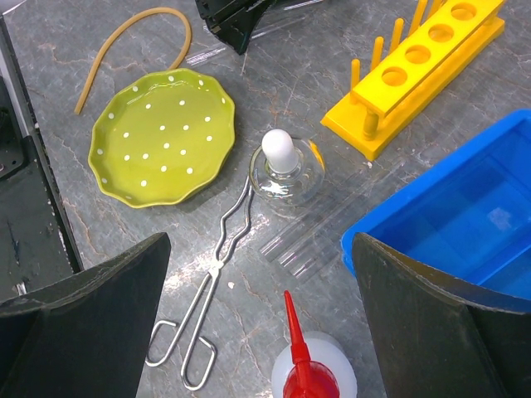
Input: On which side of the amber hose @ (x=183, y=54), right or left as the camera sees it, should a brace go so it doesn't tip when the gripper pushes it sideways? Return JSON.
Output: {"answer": "left"}
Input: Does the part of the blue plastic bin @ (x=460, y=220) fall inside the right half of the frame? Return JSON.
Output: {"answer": "yes"}
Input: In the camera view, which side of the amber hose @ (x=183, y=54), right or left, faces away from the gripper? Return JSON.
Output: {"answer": "left"}
